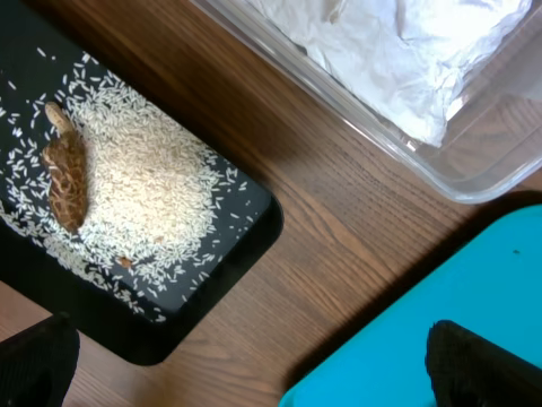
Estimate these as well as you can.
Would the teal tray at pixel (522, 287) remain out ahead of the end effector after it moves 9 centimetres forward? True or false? True.
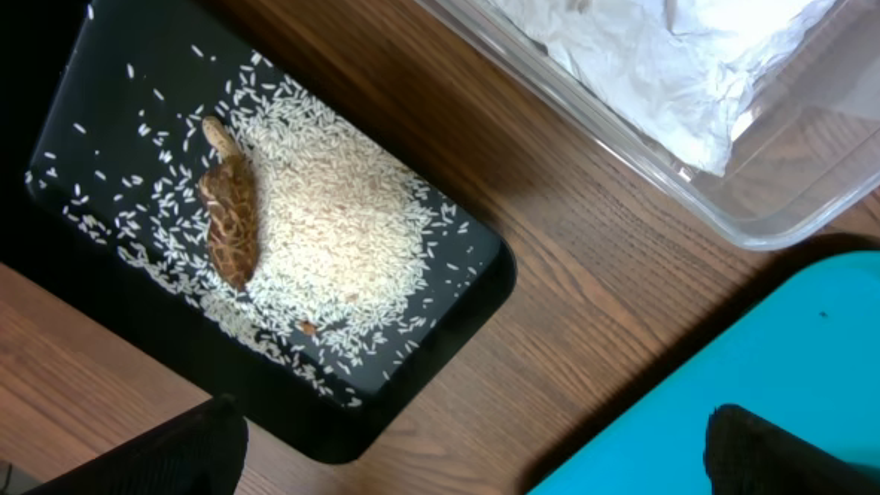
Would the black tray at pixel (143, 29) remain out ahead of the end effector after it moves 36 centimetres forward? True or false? False.
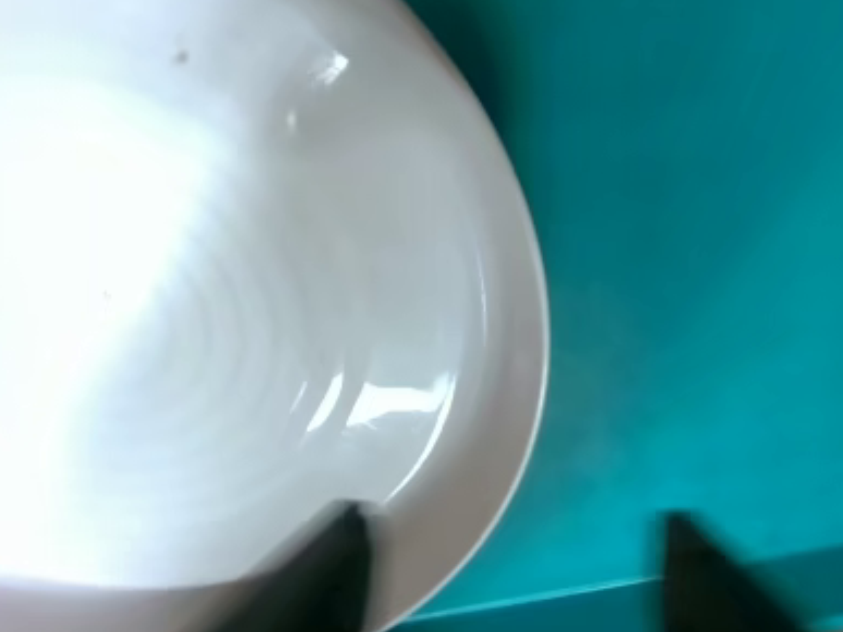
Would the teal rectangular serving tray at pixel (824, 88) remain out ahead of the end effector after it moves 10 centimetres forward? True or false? False.
